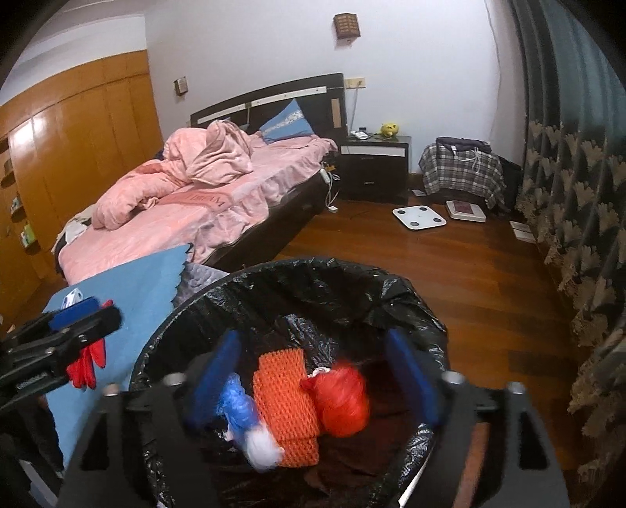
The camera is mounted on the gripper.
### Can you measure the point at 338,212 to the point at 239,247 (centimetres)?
85 centimetres

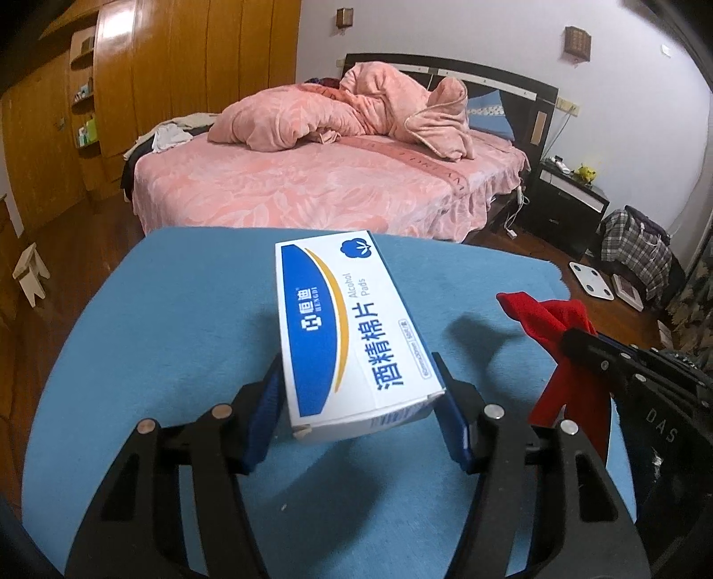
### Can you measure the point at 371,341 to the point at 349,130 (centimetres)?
103 centimetres

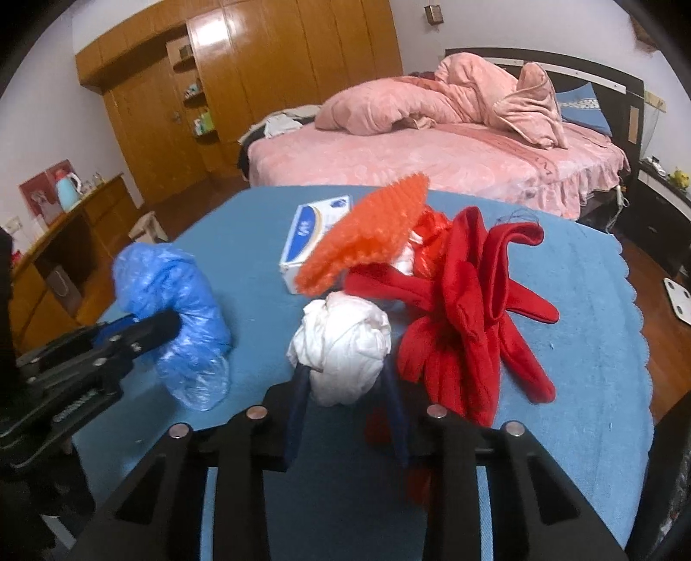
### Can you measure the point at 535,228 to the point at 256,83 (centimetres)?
300 centimetres

